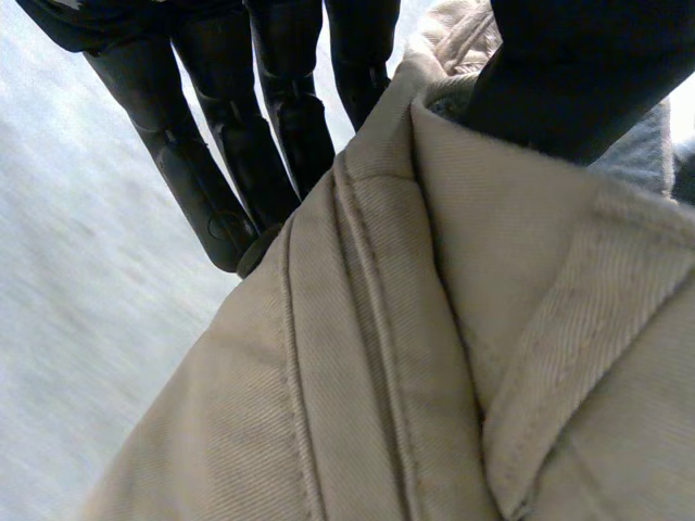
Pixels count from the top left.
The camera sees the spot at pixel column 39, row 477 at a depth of 439 mm.
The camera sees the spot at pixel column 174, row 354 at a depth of 546 mm.
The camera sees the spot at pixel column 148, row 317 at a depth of 540 mm.
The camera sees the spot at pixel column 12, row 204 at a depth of 487 mm.
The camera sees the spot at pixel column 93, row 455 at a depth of 470 mm.
